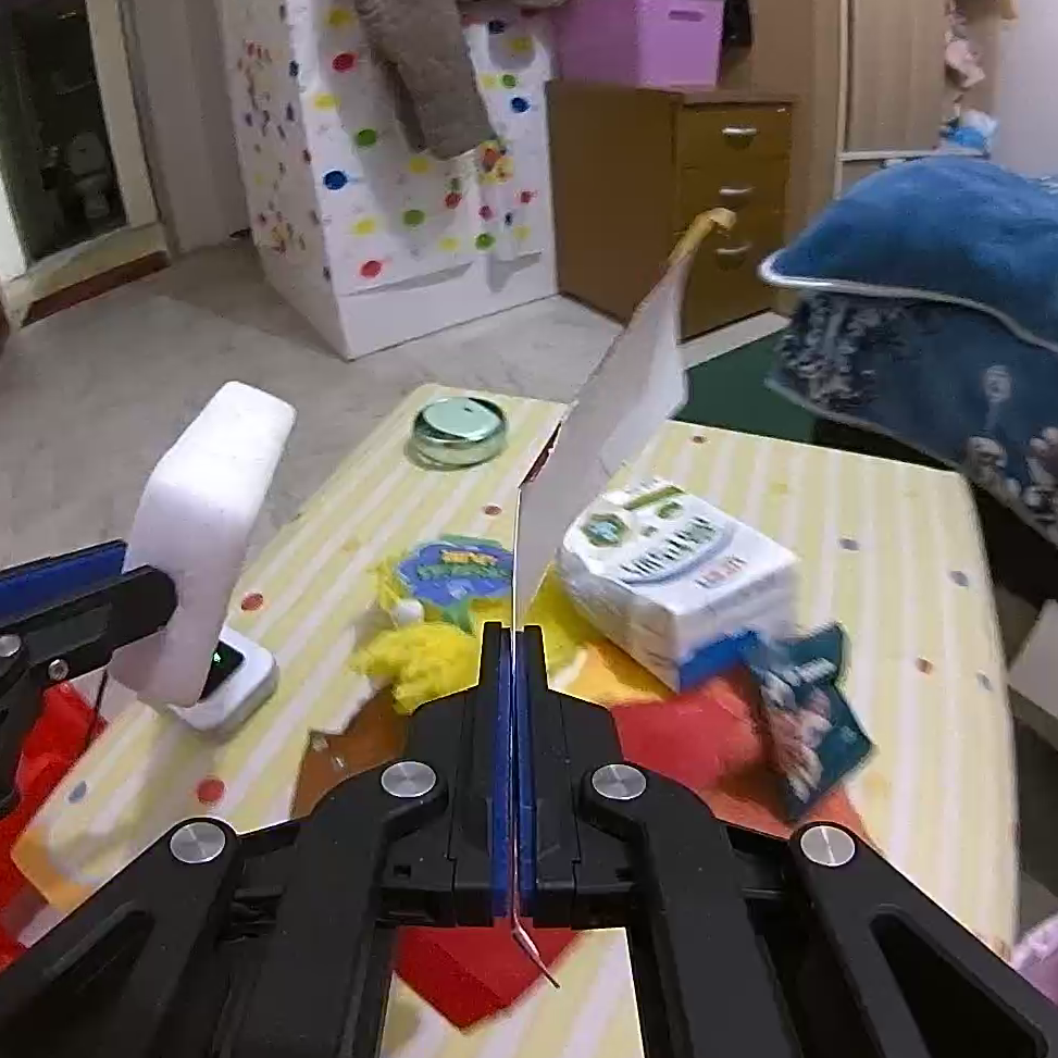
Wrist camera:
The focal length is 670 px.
[request] Which side of the image would the round green tin at pixel <457, 435> move toward on its way to the dark blue packet at pixel <807, 722>, the left or the right?
[reply] right
[request] For a robot that picked up the round green tin at pixel <457, 435>, which way would it carry it to reach the tissue pack at pixel <677, 581>, left or right in the frame?
[reply] right
[request] is the yellow wrapper at pixel <427, 647> left or right of the tissue pack at pixel <677, 581> in this picture?
[reply] left
[request] Would the round green tin at pixel <457, 435> turn out too wide for fingers spreading to 100 mm? (Y/N)
[reply] N
